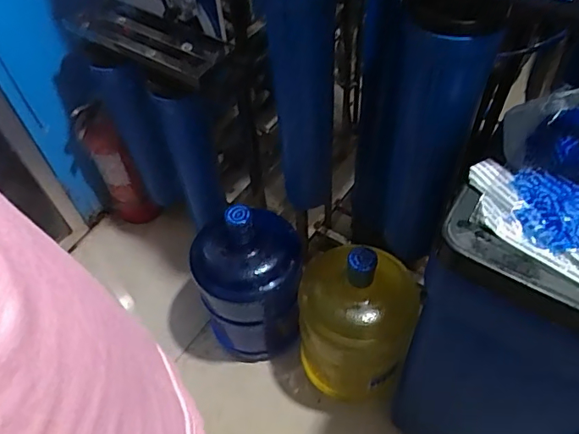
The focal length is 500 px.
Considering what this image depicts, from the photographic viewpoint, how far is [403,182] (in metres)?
1.393

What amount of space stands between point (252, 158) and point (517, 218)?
3.534 feet

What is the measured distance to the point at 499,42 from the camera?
71.8cm

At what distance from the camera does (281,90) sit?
103.9 centimetres

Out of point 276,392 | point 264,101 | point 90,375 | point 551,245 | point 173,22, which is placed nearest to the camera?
point 90,375

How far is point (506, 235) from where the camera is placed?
0.610 meters

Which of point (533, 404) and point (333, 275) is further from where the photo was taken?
point (333, 275)

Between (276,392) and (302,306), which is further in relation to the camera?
(276,392)

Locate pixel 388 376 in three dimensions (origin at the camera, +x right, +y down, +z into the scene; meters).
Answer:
(0.233, 0.374, 1.170)

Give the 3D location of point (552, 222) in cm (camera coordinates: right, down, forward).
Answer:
(31.8, 0.6, 60.4)

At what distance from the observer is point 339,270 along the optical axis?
1122 millimetres

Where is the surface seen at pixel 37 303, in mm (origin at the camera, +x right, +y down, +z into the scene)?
(-67, 23, 133)

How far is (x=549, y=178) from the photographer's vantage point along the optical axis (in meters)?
0.632

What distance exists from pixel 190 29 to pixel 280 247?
0.572 meters

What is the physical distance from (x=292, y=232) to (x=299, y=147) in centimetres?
31.4

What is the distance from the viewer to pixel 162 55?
102.0 centimetres

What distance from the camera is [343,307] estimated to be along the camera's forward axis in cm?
99.7

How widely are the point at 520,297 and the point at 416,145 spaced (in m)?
0.719

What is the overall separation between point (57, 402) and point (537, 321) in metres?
0.619

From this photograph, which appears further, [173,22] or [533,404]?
[173,22]

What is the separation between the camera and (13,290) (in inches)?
4.95

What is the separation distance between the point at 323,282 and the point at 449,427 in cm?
40.0

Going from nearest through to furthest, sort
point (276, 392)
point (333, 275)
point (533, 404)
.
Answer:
point (533, 404)
point (333, 275)
point (276, 392)
